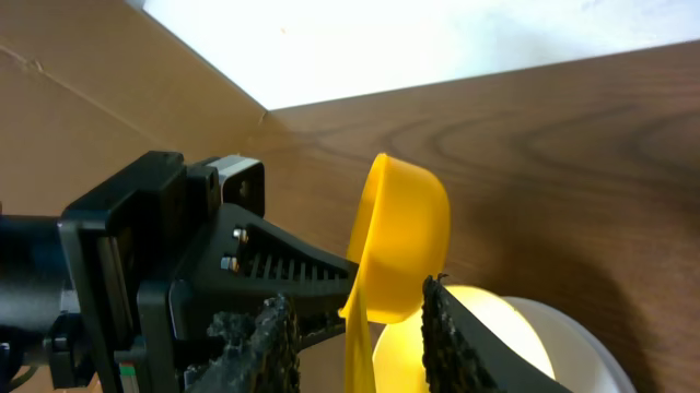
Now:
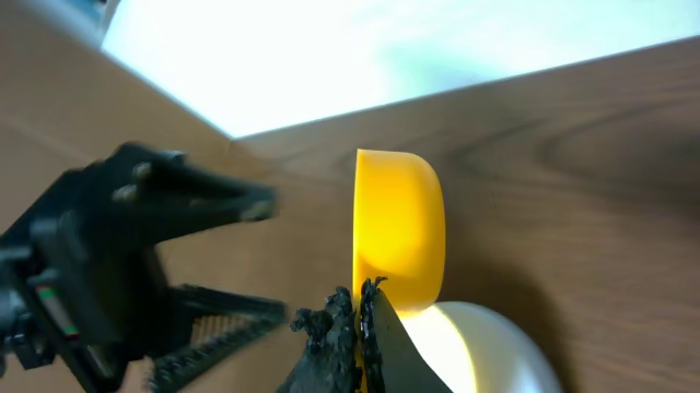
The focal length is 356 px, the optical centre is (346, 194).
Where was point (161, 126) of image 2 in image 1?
[198, 92]
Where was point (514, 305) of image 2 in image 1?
[584, 306]
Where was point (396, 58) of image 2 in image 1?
[460, 30]
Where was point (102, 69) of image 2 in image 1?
[143, 30]
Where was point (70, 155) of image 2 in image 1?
[109, 116]
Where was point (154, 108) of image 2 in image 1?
[193, 73]
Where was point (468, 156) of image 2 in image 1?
[534, 142]
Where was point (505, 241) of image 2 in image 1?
[576, 237]
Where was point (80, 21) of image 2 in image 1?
out of view
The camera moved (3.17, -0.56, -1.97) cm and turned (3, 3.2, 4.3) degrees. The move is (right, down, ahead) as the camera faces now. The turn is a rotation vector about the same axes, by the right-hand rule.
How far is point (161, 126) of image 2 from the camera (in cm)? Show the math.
Match in image 1: (198, 92)
Lens distortion: small
Without the rotation = (198, 92) rotated by (-3, -3.2, -4.3) degrees = (169, 122)
Shift in x = 169 − 161 = 8 px, too small to triangulate
Depth by eye ≈ 83.7 cm
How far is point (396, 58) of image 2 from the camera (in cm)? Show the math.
Match in image 1: (460, 30)
Lens distortion: small
Without the rotation = (460, 30) rotated by (-3, -3.2, -4.3) degrees = (425, 47)
Shift in x = 425 − 396 = 29 px
Pixels from centre = 425 − 346 = 79 px
Depth = (focal length × move right − pixels from centre × move ahead) ÷ shift = (356 × 3.17 − 79 × (-1.97)) ÷ 29 = (1128.52 − (-155.63)) ÷ 29 = 1284.15 ÷ 29 = 44.3 cm
